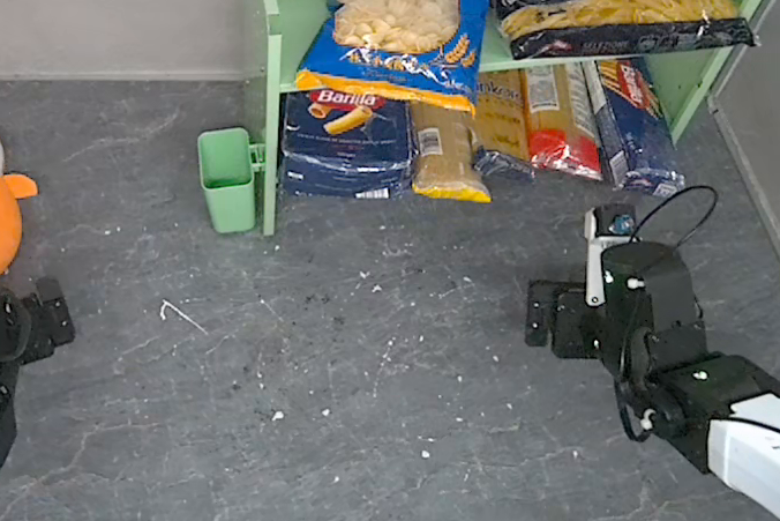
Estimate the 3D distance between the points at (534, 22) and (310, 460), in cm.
50.4
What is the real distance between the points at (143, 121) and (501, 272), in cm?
52.4
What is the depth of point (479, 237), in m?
1.065
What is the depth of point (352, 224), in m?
1.067
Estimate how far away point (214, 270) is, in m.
1.028
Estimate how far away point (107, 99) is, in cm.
121.4
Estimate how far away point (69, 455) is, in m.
0.888
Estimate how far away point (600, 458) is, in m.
0.886
